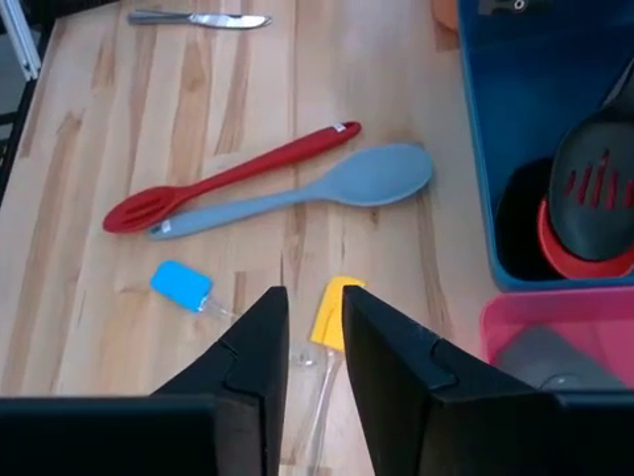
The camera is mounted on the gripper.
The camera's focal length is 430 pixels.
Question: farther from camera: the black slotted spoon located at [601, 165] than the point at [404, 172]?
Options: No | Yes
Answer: No

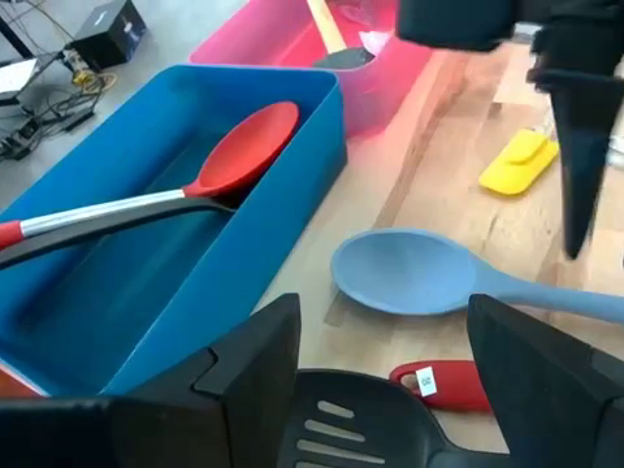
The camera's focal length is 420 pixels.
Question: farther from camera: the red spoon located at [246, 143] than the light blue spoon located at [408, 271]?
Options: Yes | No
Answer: Yes

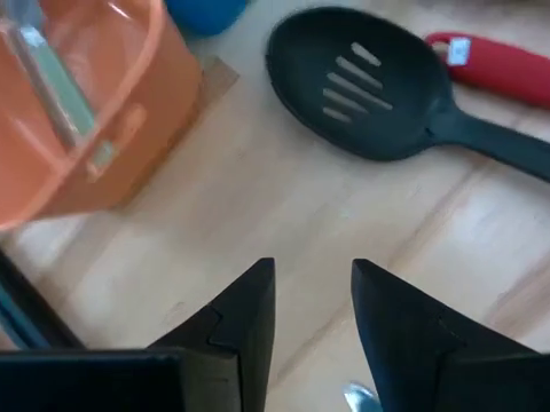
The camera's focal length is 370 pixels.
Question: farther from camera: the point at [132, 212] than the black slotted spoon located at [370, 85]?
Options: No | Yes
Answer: Yes

